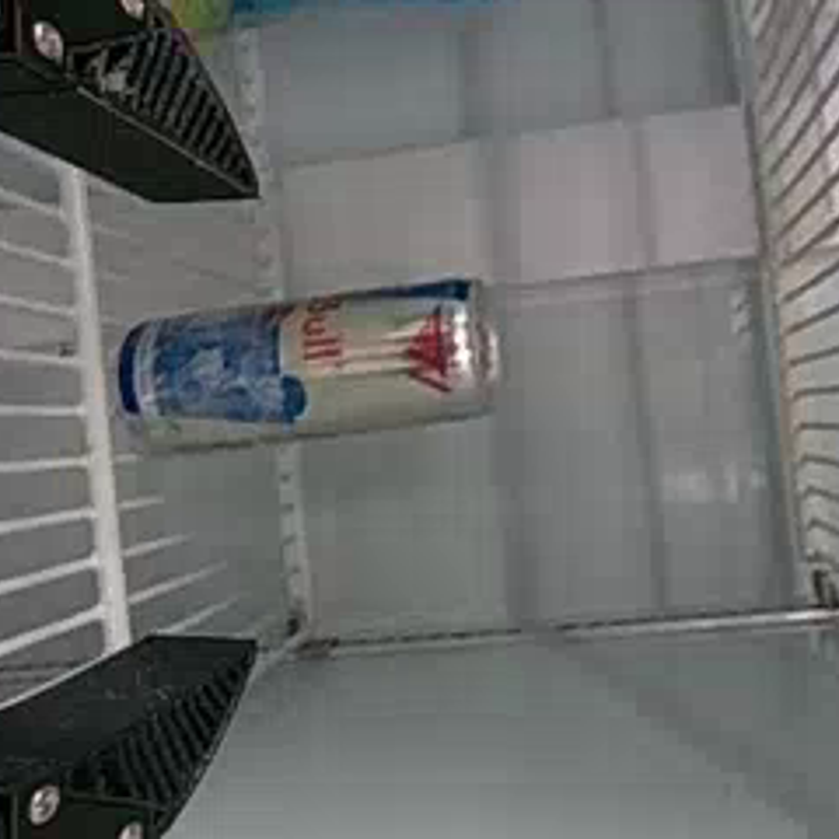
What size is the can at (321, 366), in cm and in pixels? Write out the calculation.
True size ≈ 13.5 cm
Opposite edges: (118, 393), (493, 344)
Size in the image = √((493 - 118)² + (393 - 344)²) = 378 px
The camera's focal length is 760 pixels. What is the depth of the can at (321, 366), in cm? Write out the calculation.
Distance from the camera = focal length · true size / size in the image = 760 · 13.5 / 378 = 27.1 cm
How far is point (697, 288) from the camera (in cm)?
42.0
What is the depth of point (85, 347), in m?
0.26
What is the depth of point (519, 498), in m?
0.43
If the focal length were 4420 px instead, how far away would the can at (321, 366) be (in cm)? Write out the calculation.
Distance from the camera = focal length · true size / size in the image = 4420 · 13.5 / 378 = 157.9 cm
